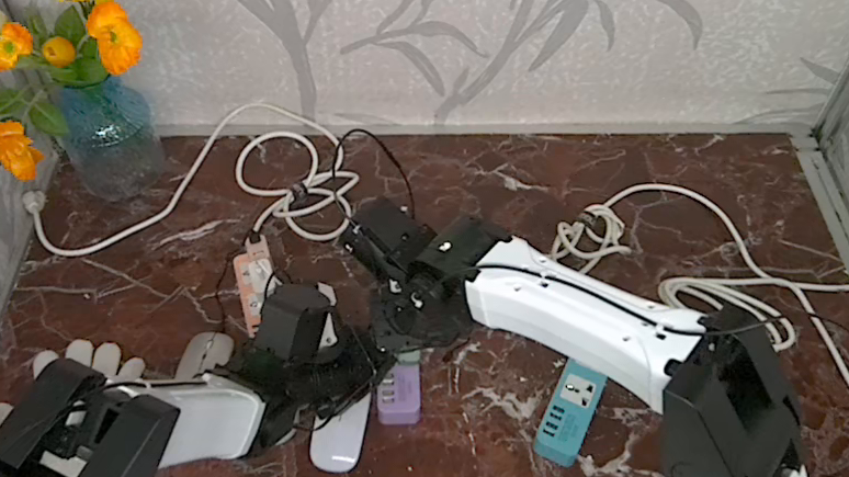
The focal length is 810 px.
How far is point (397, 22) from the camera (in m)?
1.136
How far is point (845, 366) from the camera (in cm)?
97.5
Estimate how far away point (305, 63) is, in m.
1.187
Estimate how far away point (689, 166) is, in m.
1.192
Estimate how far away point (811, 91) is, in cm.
122.1
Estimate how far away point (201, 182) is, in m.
1.180
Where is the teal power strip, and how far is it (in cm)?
(562, 436), 89.5 cm
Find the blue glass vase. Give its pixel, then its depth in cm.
(115, 151), 108.5 cm
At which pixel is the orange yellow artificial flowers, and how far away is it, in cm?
(89, 37), 80.9 cm
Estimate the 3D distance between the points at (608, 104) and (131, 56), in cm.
72.4
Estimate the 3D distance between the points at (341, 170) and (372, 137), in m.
0.087
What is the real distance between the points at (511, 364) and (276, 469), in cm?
30.4
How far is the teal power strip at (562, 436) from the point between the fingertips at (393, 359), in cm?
20.9
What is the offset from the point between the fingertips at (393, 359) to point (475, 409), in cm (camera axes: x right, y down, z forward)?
9.6, 5.9, 0.1
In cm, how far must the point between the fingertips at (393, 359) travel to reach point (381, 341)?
14.2
